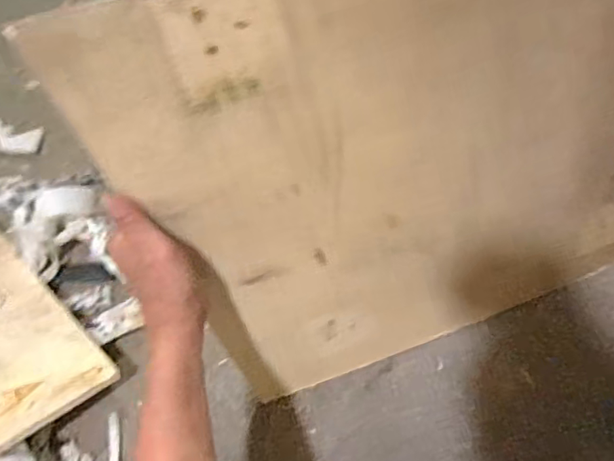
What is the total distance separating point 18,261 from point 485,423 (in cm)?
65.1

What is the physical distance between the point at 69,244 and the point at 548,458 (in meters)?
0.697

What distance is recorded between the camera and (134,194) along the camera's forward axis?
404 millimetres

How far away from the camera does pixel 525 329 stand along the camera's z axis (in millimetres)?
628

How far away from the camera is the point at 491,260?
22.94 inches

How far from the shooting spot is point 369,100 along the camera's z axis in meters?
0.397

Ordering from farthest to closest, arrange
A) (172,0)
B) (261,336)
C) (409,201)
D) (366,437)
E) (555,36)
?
(366,437), (261,336), (409,201), (555,36), (172,0)

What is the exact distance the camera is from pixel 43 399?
0.606 metres

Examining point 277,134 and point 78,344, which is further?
point 78,344

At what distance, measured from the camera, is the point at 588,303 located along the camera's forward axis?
61.7 cm

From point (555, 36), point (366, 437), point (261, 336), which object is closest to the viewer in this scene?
point (555, 36)

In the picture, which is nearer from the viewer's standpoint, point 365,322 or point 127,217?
point 127,217

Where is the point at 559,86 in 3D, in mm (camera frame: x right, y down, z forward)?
(230, -131, 420)

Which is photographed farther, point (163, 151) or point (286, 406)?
point (286, 406)

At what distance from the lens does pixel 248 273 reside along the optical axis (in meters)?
0.491

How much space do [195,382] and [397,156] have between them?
0.810ft

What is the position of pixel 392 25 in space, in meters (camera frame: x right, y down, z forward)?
(0.065, -0.150, 0.356)

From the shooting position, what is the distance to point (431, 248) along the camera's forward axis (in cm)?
52.4

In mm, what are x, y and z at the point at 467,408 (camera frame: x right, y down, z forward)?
(203, 221, 608)

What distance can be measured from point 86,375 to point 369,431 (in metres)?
0.338

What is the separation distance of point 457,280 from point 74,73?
438 mm

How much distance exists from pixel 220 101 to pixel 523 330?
0.485m

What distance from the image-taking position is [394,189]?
46.2 centimetres
